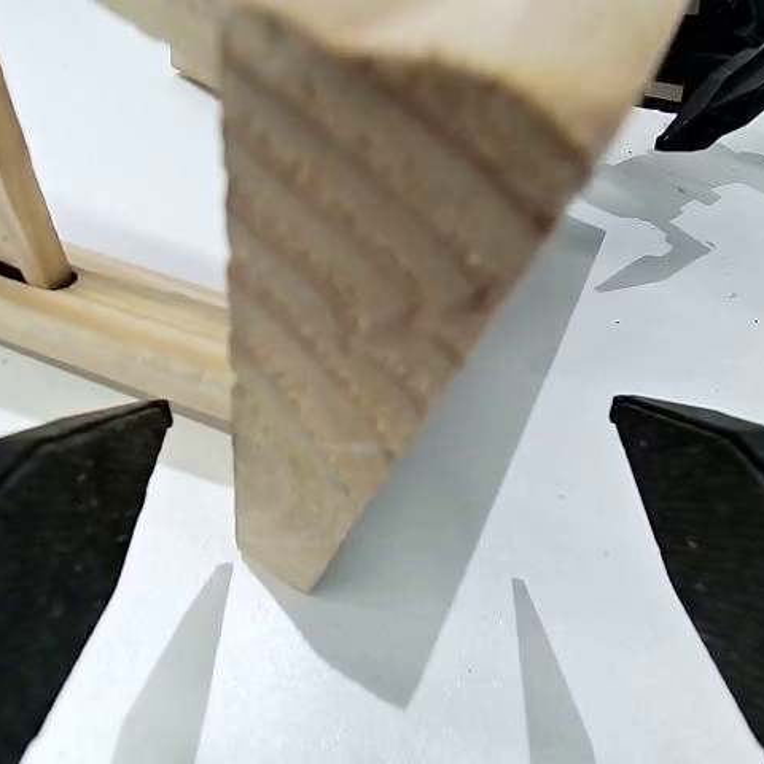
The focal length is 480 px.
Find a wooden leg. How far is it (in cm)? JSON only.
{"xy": [413, 142], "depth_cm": 4.7}
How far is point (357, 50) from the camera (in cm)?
4.5
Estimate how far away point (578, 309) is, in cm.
23.4
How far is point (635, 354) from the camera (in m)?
0.222
